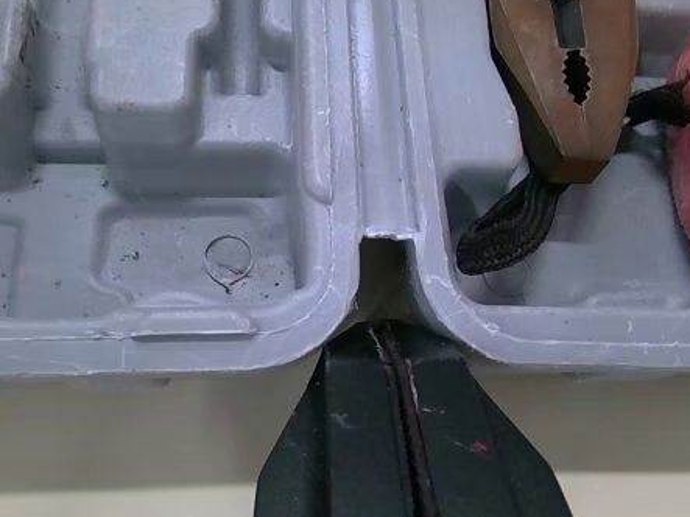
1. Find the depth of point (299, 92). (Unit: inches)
3.7in
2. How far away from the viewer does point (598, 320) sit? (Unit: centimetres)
8.7cm
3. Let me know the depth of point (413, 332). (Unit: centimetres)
8.5cm
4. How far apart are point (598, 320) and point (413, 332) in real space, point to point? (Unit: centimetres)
2.7cm
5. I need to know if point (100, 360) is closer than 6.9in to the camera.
Yes
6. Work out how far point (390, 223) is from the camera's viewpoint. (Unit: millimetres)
88mm
